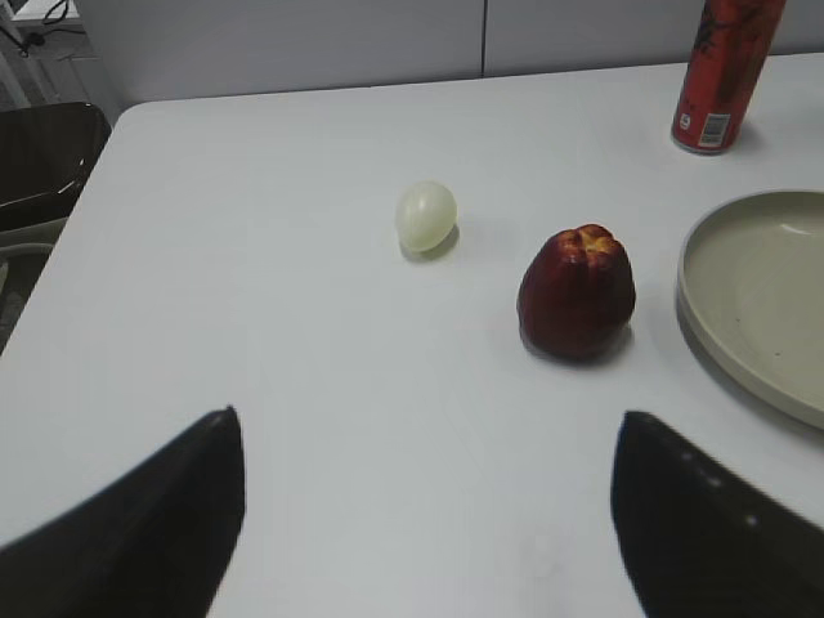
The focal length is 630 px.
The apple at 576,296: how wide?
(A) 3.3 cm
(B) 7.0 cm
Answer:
B
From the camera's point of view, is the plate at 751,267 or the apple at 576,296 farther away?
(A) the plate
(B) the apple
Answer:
A
